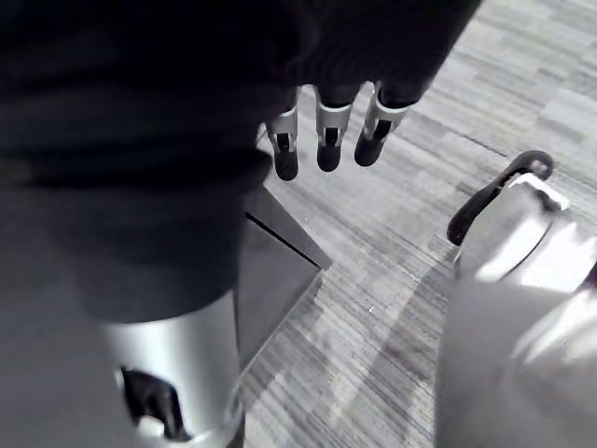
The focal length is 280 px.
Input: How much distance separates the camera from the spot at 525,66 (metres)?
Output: ~0.606m
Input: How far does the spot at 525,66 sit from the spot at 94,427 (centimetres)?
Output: ~90.1cm
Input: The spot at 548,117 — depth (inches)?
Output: ~22.6in
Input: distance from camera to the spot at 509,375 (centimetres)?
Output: ~20.5cm
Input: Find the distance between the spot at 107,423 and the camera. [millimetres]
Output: ~174mm
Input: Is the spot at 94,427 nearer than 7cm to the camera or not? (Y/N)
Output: N
